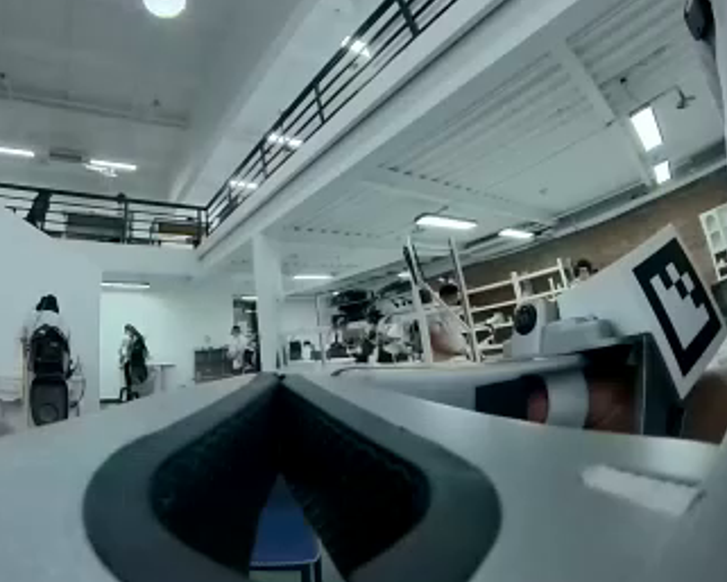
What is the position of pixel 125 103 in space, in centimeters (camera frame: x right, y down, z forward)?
(-469.9, -366.3, 504.3)

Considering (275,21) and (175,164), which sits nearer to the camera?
(275,21)

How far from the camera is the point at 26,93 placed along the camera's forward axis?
3832 mm

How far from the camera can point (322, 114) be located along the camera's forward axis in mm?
3066

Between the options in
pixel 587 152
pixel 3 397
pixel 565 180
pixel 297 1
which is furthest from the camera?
pixel 565 180

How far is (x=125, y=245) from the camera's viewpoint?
15.409 feet

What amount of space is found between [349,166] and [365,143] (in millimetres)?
247

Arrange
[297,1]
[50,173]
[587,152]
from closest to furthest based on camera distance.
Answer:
[297,1] → [587,152] → [50,173]

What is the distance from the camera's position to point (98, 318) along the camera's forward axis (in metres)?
3.331

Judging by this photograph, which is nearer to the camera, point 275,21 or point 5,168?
point 275,21

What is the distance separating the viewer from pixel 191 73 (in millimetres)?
4809

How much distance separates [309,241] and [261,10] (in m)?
3.586

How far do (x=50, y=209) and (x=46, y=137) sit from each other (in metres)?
2.889

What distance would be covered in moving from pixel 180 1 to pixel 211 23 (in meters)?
1.617

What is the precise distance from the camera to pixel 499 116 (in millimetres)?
2777

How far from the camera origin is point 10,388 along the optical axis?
7.418 ft

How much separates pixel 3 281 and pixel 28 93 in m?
4.785

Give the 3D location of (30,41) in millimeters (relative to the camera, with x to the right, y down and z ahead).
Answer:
(-5362, -3902, 2892)

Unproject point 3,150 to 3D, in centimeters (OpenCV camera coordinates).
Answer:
(-814.5, -280.3, 462.4)

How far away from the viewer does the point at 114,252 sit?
454.0 centimetres

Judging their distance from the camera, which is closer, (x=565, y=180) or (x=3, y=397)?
(x=3, y=397)

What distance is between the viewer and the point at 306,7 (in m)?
3.360

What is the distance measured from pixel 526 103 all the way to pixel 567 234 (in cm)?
471.3
